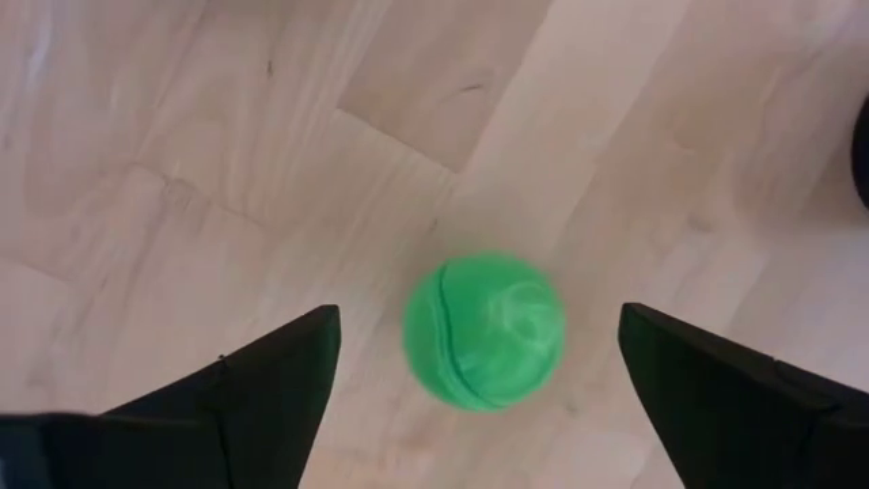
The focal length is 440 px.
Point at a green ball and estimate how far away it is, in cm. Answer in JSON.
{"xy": [484, 313], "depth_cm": 12.0}
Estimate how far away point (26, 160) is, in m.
0.127
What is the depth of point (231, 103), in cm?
13.6
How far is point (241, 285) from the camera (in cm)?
14.5
